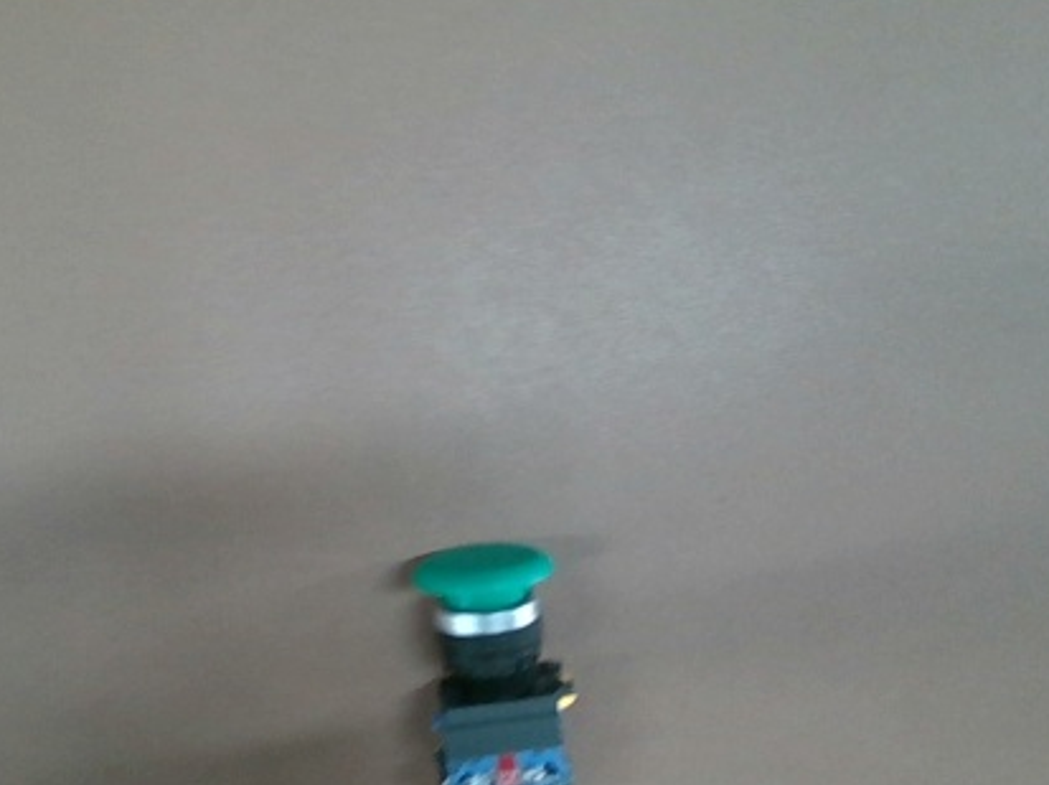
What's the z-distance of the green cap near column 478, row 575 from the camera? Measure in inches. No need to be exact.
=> About 11 inches from the camera.
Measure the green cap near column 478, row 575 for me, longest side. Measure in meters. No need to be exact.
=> It measures roughly 0.04 meters.
